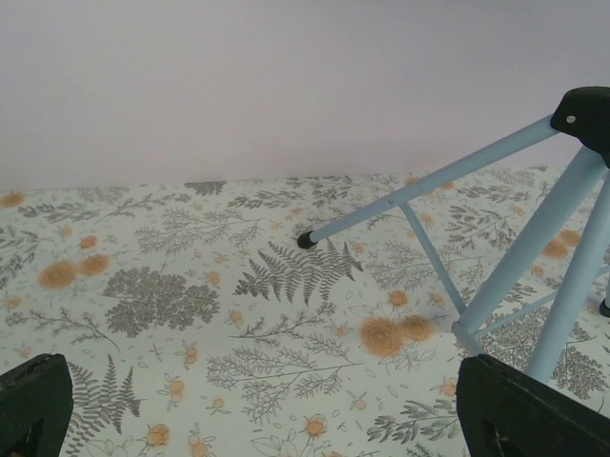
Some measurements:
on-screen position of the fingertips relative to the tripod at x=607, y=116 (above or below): below
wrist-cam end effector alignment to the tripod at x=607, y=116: right 19.0 centimetres, up 3.2 centimetres
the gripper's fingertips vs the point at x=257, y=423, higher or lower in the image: higher
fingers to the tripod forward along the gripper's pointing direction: 16.1 centimetres
